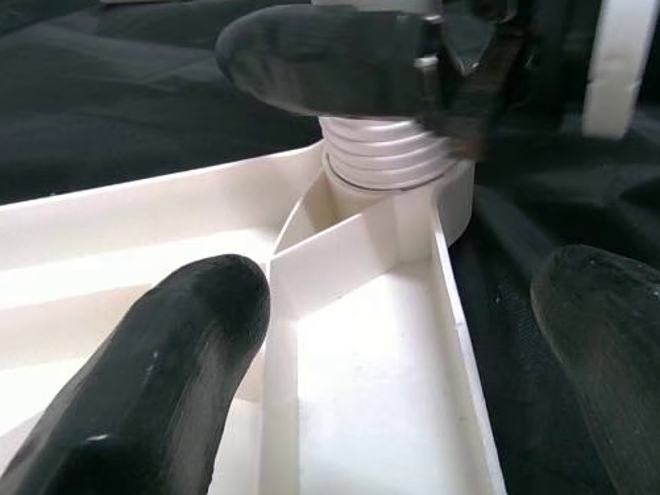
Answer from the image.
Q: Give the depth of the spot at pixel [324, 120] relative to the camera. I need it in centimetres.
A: About 15.9cm
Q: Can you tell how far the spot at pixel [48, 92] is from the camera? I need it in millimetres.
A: About 299mm
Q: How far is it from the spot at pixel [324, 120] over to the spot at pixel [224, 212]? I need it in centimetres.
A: About 5.9cm
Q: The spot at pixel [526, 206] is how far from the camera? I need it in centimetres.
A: About 19.1cm
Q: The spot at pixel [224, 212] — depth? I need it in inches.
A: About 7.8in
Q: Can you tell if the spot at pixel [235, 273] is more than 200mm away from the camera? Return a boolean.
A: False
